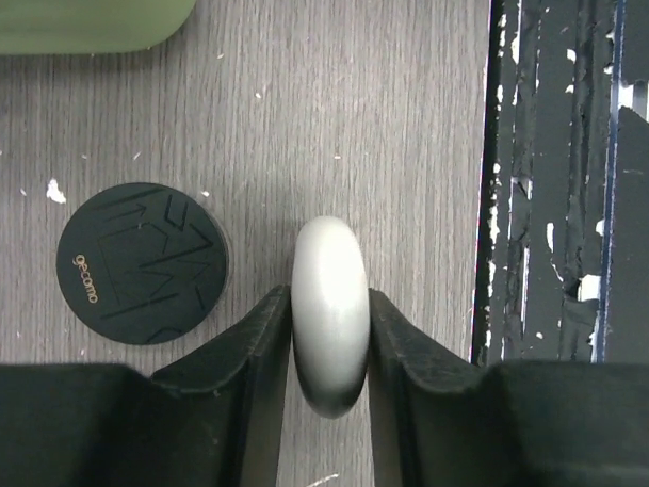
Query: What distance separates the black round disc near column 142, row 263 from the green shell near column 86, row 18?
[a] 38 millimeters
[b] 180 millimeters
[c] 82 millimeters
Result: c
Query: Tell me the distance from the camera to the green shell near column 86, row 18.
[a] 382 millimeters
[b] 224 millimeters
[c] 132 millimeters
[d] 78 millimeters
Result: c
Query: So which is further, point column 581, row 60 or the black round disc near column 142, row 263?
[a] point column 581, row 60
[b] the black round disc near column 142, row 263
Result: a
Query: What's the distance to point column 419, row 117 from the camera position?
[a] 98 millimeters
[b] 50 millimeters
[c] 195 millimeters
Result: c
